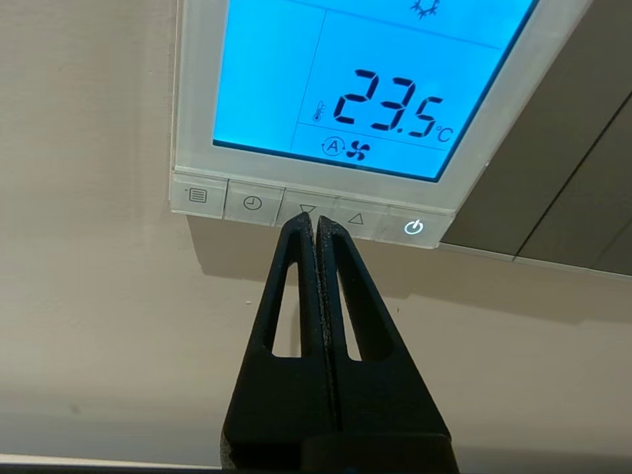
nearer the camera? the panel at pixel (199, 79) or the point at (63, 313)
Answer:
panel at pixel (199, 79)
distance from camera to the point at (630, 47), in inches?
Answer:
4.3
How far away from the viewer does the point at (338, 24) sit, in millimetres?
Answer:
96
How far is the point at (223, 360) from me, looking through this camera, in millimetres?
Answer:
209
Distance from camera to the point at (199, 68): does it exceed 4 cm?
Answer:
yes
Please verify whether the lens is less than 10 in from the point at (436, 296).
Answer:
yes
